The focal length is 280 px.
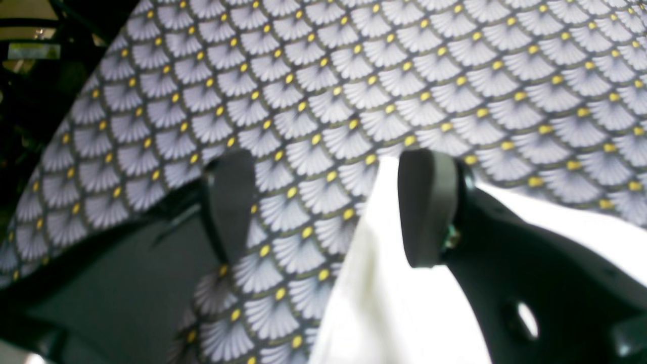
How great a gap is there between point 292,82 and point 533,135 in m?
0.169

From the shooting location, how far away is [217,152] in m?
0.195

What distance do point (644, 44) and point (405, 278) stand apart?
24.2 centimetres

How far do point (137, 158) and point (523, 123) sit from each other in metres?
0.272

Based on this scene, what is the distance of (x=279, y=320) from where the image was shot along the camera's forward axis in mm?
165

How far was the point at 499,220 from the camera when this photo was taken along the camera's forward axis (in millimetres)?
67

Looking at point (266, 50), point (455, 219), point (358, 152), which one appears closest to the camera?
point (455, 219)

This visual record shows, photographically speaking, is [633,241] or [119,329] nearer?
[119,329]

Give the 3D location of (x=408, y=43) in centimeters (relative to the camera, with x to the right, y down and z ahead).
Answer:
(6.0, -10.7, 20.7)

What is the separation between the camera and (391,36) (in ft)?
0.690

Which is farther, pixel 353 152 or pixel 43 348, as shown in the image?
pixel 353 152

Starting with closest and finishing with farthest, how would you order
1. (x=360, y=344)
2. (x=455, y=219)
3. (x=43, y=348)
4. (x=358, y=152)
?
(x=43, y=348) → (x=455, y=219) → (x=360, y=344) → (x=358, y=152)

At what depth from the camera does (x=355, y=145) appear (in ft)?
0.615

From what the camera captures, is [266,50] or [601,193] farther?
[266,50]

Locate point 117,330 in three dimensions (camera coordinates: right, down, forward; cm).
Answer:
(-4.2, 2.9, 5.4)

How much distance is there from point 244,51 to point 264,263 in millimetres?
163

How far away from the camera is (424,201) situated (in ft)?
0.266

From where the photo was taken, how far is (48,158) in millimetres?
206

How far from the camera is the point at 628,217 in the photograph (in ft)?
0.531

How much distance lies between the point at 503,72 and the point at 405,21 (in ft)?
0.269

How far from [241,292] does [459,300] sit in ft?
0.426

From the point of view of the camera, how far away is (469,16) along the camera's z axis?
0.210m

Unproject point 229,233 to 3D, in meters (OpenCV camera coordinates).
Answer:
(-0.031, 0.015, 0.086)
